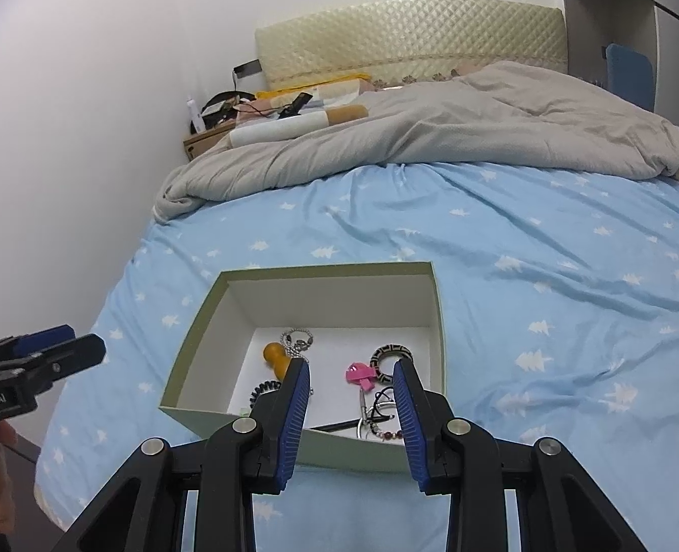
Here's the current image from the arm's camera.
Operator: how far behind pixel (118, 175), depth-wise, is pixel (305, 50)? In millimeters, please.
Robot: 315
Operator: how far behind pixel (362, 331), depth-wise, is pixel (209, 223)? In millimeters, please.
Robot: 299
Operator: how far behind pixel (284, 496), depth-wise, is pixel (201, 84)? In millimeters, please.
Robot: 1296
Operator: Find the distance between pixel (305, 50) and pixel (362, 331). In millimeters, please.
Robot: 1627
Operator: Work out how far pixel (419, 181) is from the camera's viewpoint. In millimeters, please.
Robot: 602
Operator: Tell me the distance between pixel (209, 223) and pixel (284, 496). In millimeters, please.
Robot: 599
